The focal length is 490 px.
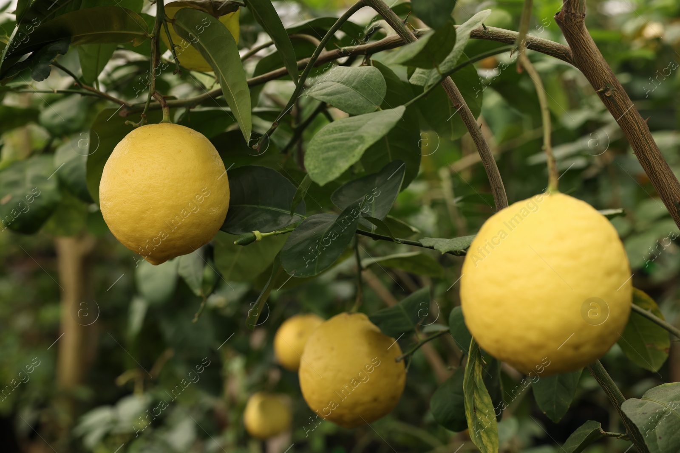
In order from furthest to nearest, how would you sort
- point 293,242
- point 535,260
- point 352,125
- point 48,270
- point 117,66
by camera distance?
point 48,270 > point 117,66 > point 293,242 > point 352,125 > point 535,260

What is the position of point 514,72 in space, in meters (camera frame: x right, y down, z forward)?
(0.26, -0.23, 0.73)

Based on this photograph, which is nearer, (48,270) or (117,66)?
(117,66)

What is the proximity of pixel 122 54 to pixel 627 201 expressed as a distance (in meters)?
1.06

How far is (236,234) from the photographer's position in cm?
44

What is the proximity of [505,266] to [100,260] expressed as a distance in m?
2.80

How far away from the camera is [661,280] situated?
144 cm

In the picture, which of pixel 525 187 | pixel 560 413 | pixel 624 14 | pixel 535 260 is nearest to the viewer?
pixel 535 260

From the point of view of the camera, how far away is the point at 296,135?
0.57 meters

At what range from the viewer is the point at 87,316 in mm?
2035

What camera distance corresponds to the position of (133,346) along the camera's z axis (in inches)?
44.0

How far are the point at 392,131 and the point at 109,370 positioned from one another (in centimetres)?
254

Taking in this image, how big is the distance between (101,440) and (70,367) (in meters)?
0.66

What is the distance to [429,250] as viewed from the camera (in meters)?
1.04

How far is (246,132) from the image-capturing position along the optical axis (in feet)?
1.25

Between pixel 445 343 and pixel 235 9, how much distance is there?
76 cm

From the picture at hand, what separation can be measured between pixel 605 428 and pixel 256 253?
5.00 feet

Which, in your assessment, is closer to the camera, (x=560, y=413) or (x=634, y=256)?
(x=560, y=413)

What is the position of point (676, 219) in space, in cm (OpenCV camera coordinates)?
(28, -1, 41)

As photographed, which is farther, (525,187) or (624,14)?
(624,14)

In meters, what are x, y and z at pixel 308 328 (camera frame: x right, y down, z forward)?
(-0.06, 0.21, 0.99)

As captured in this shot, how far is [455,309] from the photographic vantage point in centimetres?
51

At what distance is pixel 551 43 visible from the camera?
393 mm
